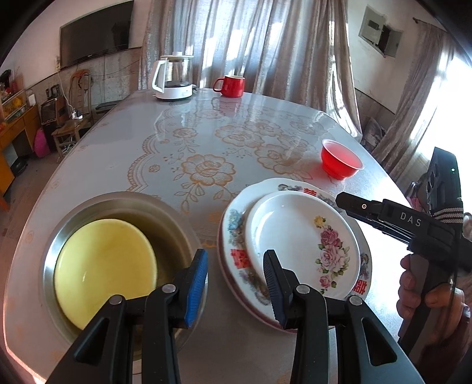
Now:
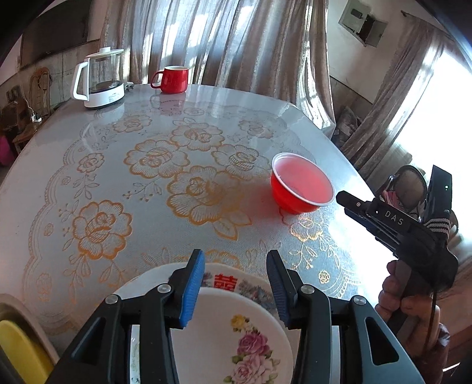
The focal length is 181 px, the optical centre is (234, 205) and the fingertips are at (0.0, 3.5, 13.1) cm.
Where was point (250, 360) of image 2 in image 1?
[329, 248]
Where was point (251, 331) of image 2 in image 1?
[327, 228]
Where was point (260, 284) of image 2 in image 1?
[330, 198]
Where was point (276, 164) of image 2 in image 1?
[325, 144]
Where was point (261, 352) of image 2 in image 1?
[335, 244]
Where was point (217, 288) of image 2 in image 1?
[306, 195]
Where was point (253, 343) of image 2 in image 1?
[329, 237]
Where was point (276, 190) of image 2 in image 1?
[326, 160]
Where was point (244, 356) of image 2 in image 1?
[325, 245]
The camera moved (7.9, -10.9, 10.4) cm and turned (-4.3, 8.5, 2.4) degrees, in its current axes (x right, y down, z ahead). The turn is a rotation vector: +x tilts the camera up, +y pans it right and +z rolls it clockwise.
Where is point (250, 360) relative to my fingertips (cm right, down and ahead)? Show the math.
Same point in image 1: (329, 248)
Lens distortion: too large to triangulate
Depth by eye ≈ 12.2 cm
Right of the camera ≈ 1.5 cm
Down from the camera ≈ 14.3 cm
From the fingertips = (right, down, depth) - fingertips = (1.5, 14.3, 12.2) - (0.0, 3.5, 13.1) = (1.5, 10.8, -0.9) cm
If I closed now, would that point be between the fingertips? no
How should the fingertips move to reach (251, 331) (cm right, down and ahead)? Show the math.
Same point in image 1: (327, 228)
Lens distortion: too large to triangulate
Depth by eye ≈ 14.0 cm
Right of the camera ≈ 1.6 cm
Down from the camera ≈ 11.8 cm
From the fingertips = (right, down, depth) - fingertips = (1.6, 11.8, 14.0) - (0.0, 3.5, 13.1) = (1.6, 8.3, 0.9) cm
If I closed now, would that point be between the fingertips? no
